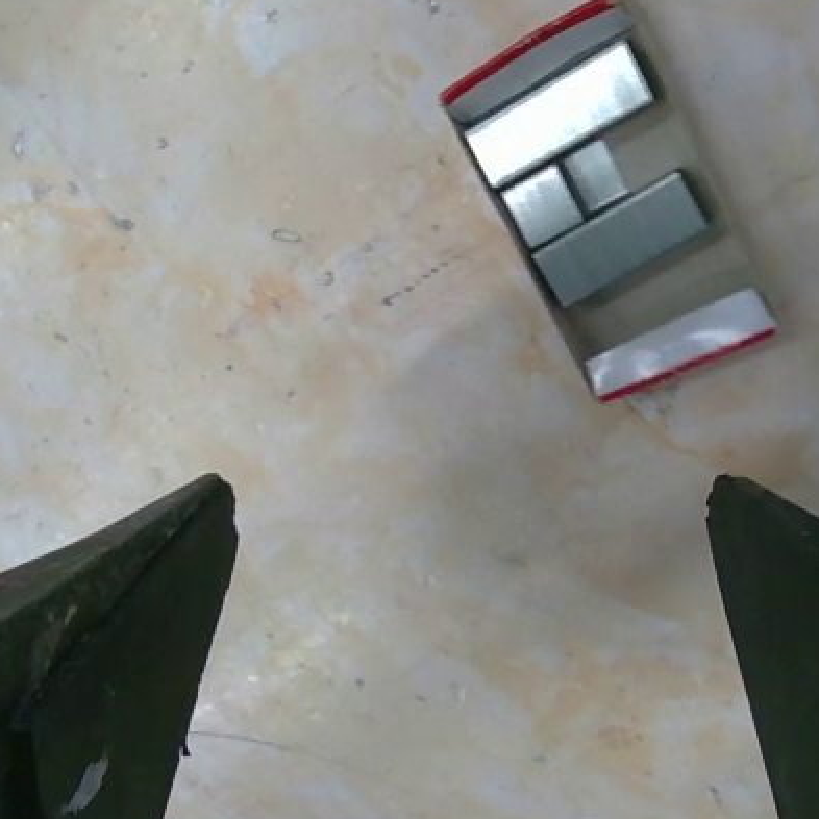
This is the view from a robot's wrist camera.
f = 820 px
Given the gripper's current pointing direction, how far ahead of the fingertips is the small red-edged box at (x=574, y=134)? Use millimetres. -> 53 mm
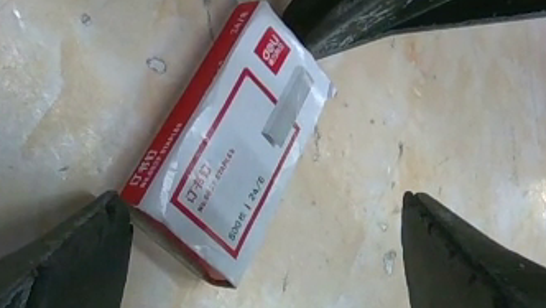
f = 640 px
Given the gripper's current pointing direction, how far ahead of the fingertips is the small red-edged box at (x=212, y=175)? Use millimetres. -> 13 mm
